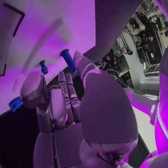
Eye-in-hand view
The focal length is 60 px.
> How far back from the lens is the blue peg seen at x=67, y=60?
That's 0.121m.
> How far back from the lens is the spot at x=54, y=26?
That's 0.061m.
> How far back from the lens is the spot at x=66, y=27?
That's 0.075m.
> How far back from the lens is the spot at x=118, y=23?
That's 0.133m.
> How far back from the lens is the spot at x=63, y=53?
That's 0.119m.
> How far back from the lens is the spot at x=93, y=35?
That's 0.141m.
